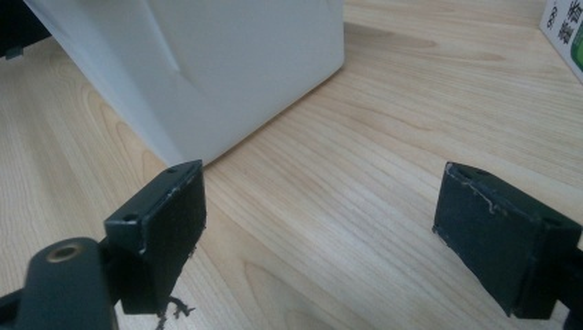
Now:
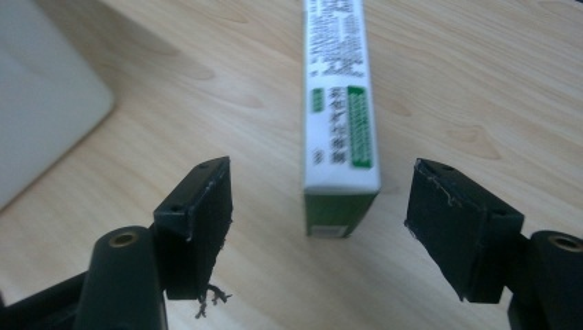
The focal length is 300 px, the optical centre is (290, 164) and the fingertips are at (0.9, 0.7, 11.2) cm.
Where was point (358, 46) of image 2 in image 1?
out of view
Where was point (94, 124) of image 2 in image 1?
[326, 77]
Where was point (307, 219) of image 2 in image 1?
out of view
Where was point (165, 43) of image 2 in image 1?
[376, 30]
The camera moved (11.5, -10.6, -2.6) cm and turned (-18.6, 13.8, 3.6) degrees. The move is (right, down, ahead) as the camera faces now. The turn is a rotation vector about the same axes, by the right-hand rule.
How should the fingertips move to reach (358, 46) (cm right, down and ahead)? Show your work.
In image 1: out of view, so can't triangulate
Depth by eye: about 13.0 cm
Right of the camera = (x - centre x) * depth / focal length = (358 - 290) * 13.0 / 300 = 2.9 cm
Down from the camera = (y - centre y) * depth / focal length = (46 - 164) * 13.0 / 300 = -5.1 cm
Offset = (right, down, depth) - fingertips = (2.9, -5.1, 13.0) - (0.9, 0.7, 11.2) = (2.0, -5.8, 1.8) cm
If I closed now, would that point be between the fingertips? no
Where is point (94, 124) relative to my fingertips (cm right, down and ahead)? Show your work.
In image 1: (326, 77)
Lens distortion: small
Corrected for the turn = (326, 77) rotated by (18.6, -13.8, -3.6) degrees = (243, -45)
Disparity in y = -45 - 124 = -169 px
Pixels from centre = -45 - 164 = -209 px
Depth = (focal length * move down - pixels from centre * move ahead) / disparity = (300 * (-10.6) - (-209) * (-2.6)) / (-169) = (-3180 - 543.4) / (-169) = -3723.4 / (-169) = 22.0 cm
Right of the camera: about -14.6 cm
Down from the camera: about -3.0 cm
Offset = (right, down, depth) - fingertips = (-14.6, -3.0, 22.0) - (0.9, 0.7, 11.2) = (-15.5, -3.7, 10.8) cm
If I closed now, would that point be between the fingertips? no
